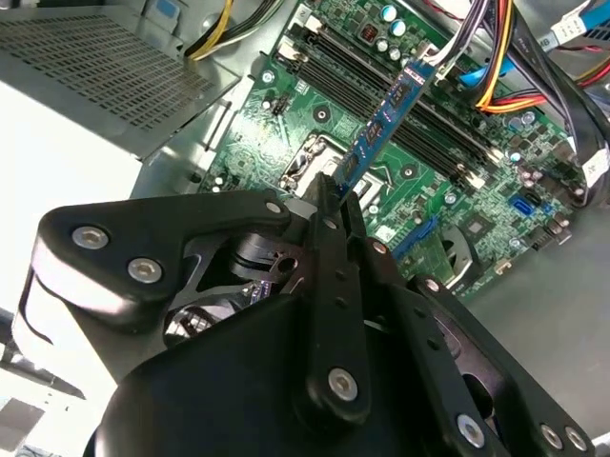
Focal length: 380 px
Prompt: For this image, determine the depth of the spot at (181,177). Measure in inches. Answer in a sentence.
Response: Along the camera's viewing axis, the spot at (181,177) is 10.0 in out.

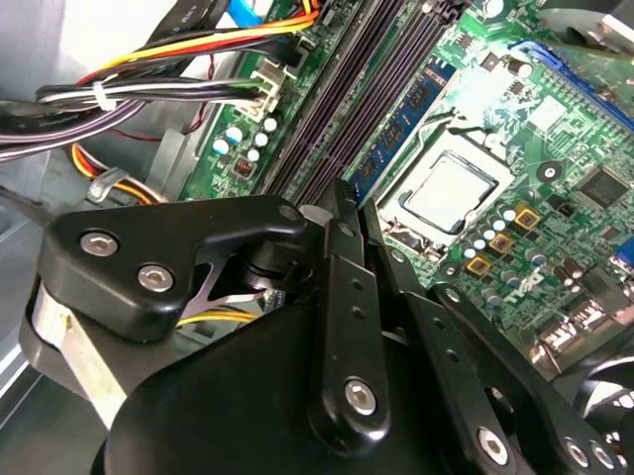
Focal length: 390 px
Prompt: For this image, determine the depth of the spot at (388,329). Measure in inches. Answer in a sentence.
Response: Along the camera's viewing axis, the spot at (388,329) is 4.2 in out.

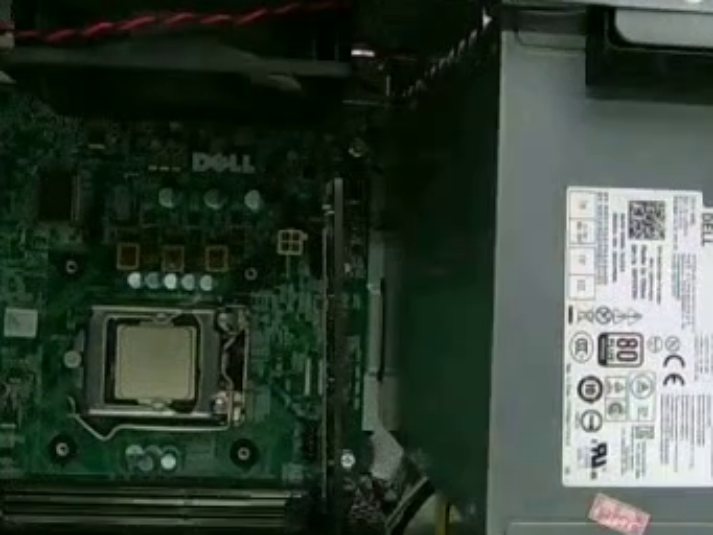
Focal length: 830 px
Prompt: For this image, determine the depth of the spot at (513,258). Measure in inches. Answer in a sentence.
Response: Along the camera's viewing axis, the spot at (513,258) is 8.7 in out.

